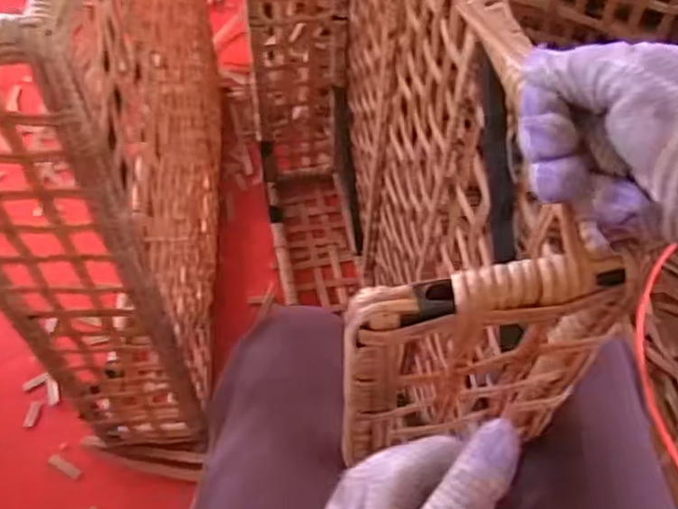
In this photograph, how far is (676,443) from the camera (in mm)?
882

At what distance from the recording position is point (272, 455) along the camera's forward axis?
0.44 m

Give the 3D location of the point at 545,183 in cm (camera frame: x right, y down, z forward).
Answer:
(8.9, -3.1, 28.4)

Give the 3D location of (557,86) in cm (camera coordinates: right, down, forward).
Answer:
(9.2, -7.1, 27.8)

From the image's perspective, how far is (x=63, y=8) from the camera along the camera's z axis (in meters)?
0.38

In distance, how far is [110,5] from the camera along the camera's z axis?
0.47m

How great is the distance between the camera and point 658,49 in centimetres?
25.7

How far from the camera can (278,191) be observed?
3.582ft

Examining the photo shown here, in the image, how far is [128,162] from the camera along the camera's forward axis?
1.680ft

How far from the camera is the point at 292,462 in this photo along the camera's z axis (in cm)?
43.6

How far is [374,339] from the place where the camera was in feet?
0.92
